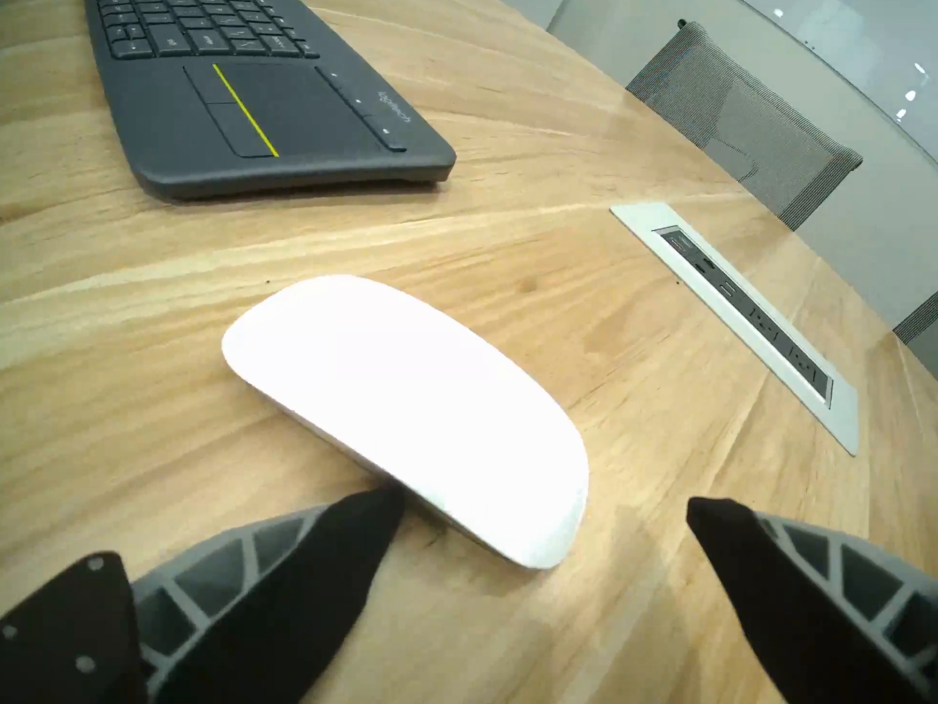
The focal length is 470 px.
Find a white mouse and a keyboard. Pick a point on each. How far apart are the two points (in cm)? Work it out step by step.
White mouse: at (388, 378), depth ≈ 11.9 cm
Keyboard: at (233, 92), depth ≈ 17.1 cm
Difference across the image ≈ 14.7 cm
Depth difference = 17.1 - 11.9 = 5.2 cm
Straight-line distance = √(difference across the image² + depth difference²) = √(14.7² + 5.2²) = 15.6 cm
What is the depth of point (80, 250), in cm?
11.1
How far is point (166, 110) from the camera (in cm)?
14.7
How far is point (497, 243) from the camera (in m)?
0.230
